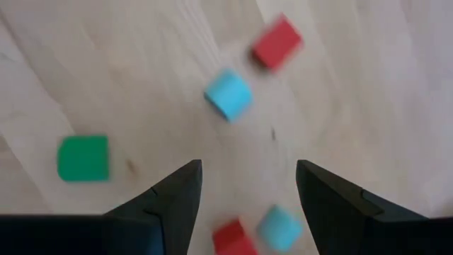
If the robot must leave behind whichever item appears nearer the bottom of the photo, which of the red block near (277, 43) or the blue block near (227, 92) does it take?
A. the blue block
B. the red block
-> B
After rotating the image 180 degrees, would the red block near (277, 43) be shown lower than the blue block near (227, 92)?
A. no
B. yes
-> B
